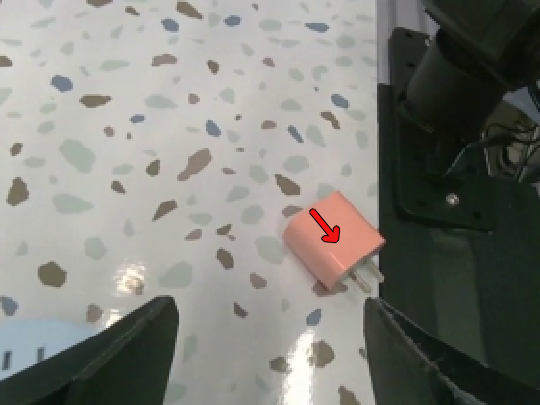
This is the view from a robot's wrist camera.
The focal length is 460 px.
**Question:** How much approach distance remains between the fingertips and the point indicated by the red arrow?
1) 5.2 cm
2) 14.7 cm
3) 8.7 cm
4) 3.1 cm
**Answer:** 3)

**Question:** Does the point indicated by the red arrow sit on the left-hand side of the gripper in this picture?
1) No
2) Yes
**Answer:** 1)

